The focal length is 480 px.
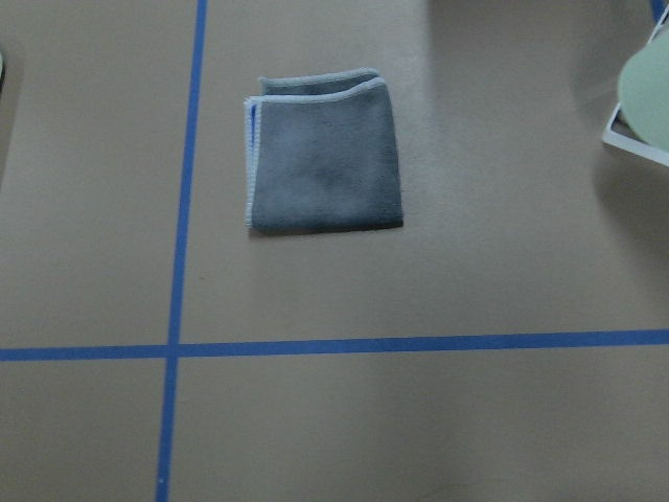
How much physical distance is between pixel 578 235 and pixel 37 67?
52.3cm

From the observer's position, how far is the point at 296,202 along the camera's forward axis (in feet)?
1.261

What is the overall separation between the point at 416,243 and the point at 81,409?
292 mm

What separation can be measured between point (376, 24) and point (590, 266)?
272mm

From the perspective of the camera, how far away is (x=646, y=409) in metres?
0.318

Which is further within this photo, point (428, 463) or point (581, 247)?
point (581, 247)

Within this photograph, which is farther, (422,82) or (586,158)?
(422,82)

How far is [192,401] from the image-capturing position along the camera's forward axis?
1.200 feet

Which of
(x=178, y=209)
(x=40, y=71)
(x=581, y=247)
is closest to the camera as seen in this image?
(x=581, y=247)

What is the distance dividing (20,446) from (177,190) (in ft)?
0.775

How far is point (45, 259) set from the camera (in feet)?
1.375

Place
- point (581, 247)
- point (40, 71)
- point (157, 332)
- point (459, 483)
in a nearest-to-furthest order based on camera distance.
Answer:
point (459, 483)
point (581, 247)
point (157, 332)
point (40, 71)

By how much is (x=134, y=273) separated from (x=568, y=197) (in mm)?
349

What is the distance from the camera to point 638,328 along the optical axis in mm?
331

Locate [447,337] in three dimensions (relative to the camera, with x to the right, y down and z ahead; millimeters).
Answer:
(81, 63, 350)

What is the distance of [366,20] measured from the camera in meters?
0.435

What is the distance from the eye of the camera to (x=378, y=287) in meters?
0.367

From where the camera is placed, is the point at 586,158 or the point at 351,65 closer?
the point at 586,158

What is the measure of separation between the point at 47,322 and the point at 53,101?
0.708ft

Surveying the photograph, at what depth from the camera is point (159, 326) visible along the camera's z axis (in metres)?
0.386

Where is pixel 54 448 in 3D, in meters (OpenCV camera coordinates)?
(-0.217, 0.154, 0.372)

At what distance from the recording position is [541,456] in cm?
32.0

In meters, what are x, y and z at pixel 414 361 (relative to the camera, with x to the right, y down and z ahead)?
(0.057, 0.081, 0.349)
